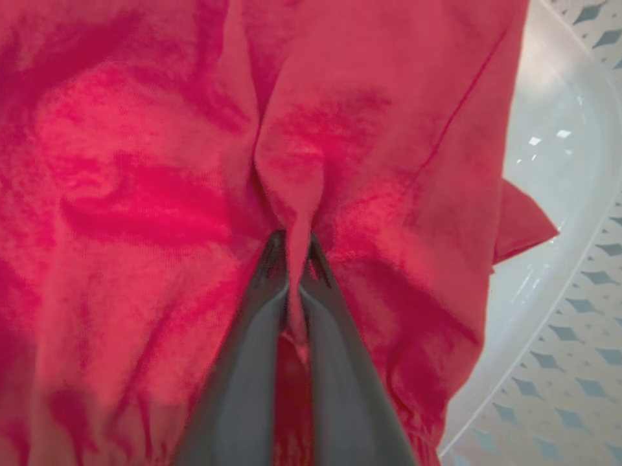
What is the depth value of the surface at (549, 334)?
That's 13.7 cm.

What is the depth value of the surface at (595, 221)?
That's 14.2 cm.

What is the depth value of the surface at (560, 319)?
That's 13.7 cm.

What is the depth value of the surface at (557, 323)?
That's 13.7 cm.

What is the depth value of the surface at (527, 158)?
That's 13.9 cm.

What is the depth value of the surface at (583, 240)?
That's 14.3 cm.

